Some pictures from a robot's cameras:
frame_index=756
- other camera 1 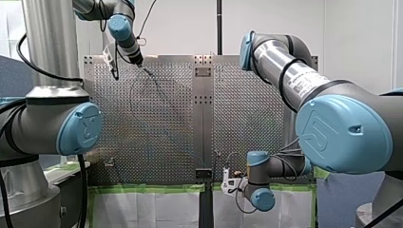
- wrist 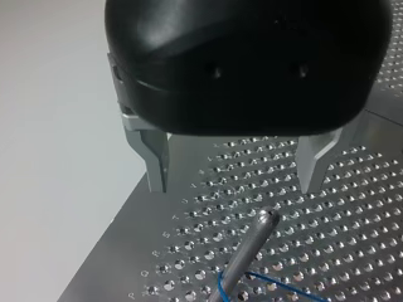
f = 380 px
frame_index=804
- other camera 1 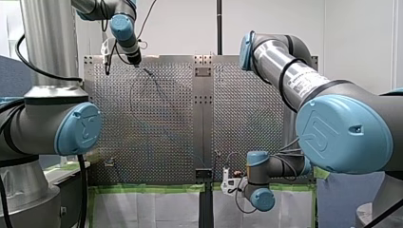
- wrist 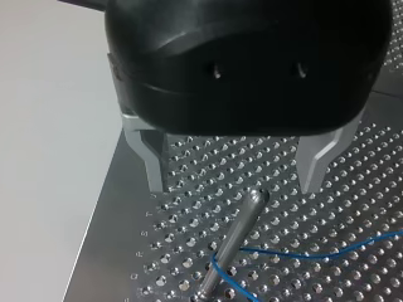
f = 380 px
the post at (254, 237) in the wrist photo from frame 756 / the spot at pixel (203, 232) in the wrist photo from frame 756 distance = 15.4 cm
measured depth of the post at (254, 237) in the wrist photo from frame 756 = 20.4 cm
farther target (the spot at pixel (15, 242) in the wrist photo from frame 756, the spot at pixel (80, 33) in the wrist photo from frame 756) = The spot at pixel (80, 33) in the wrist photo from frame 756
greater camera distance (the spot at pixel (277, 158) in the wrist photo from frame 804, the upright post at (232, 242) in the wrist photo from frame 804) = The spot at pixel (277, 158) in the wrist photo from frame 804
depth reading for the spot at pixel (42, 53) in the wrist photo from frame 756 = 48.1 cm
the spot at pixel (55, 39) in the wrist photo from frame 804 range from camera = 51.3 cm
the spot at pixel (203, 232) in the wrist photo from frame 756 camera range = 35.3 cm
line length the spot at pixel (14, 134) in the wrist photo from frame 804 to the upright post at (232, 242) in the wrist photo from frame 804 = 27.0 cm
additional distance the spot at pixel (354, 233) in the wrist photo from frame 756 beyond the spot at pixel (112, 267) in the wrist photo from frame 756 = 6.1 cm
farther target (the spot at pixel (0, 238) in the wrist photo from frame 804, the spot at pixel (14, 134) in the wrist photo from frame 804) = The spot at pixel (14, 134) in the wrist photo from frame 804
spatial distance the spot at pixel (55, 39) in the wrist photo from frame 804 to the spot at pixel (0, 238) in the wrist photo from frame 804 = 29.1 cm
